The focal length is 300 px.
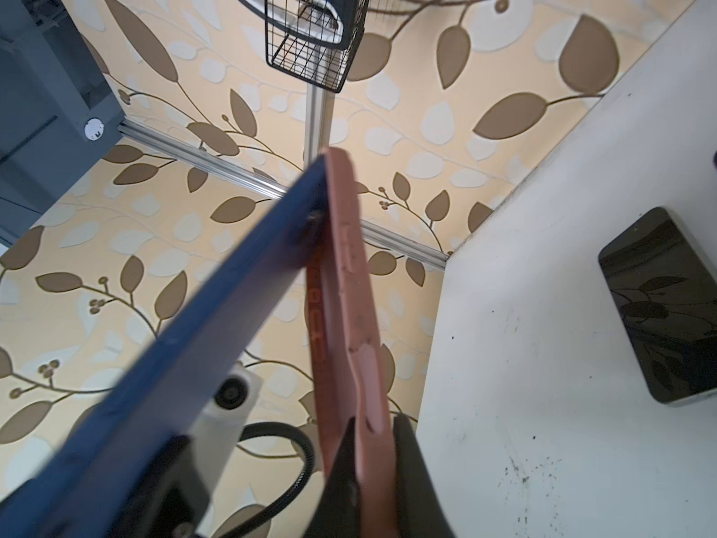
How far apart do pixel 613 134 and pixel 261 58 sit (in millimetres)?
577

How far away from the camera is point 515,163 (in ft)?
1.818

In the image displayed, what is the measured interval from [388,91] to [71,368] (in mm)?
785

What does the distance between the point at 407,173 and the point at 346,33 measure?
0.365 meters

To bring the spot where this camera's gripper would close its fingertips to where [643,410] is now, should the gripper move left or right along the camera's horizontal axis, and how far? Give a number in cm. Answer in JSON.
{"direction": "right", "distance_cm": 21.4}

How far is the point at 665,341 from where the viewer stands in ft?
0.698

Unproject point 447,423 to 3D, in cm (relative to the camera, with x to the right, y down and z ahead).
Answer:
(15.5, 24.6, 51.1)

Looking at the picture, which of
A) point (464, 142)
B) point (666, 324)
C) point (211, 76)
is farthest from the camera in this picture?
point (211, 76)

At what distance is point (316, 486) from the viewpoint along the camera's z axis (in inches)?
24.84

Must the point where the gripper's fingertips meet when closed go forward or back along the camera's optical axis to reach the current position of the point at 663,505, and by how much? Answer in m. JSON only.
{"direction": "forward", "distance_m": 0.094}

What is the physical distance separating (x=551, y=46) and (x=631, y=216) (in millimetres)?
262

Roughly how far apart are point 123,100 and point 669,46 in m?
1.072

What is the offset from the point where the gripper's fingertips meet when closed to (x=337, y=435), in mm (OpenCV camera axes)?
(-14, 17, 35)

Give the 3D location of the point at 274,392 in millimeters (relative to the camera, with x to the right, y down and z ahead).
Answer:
(-181, 254, 682)

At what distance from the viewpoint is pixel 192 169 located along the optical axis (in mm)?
862

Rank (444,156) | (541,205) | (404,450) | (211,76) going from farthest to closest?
1. (211,76)
2. (444,156)
3. (541,205)
4. (404,450)

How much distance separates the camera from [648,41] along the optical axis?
35.2 cm

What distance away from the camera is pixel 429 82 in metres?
0.489

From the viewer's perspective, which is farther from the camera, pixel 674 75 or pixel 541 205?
pixel 541 205

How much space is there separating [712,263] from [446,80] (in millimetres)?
410

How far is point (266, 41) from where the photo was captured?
33.2cm

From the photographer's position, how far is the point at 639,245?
0.255m

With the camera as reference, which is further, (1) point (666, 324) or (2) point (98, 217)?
(2) point (98, 217)

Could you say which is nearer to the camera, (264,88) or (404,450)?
(404,450)

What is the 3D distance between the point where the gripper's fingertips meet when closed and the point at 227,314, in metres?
0.057

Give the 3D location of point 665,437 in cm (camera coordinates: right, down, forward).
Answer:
(21.6, 11.1, 20.0)

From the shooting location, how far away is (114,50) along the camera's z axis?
67.0cm
